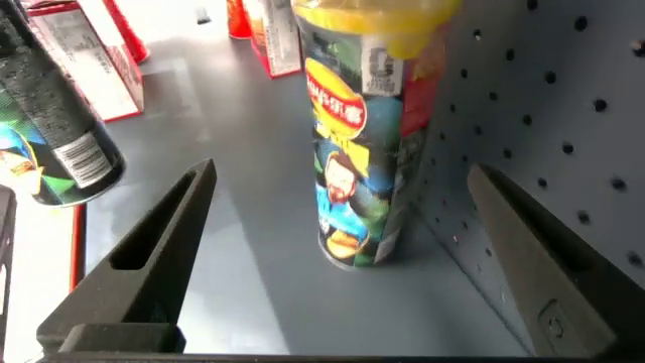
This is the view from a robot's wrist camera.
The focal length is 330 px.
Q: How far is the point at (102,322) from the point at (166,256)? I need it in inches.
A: About 0.8 inches, straight-line.
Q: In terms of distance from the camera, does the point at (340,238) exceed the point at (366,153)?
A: Yes.
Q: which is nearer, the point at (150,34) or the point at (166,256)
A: The nearer one is the point at (166,256).
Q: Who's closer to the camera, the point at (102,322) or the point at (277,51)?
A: The nearer one is the point at (102,322).
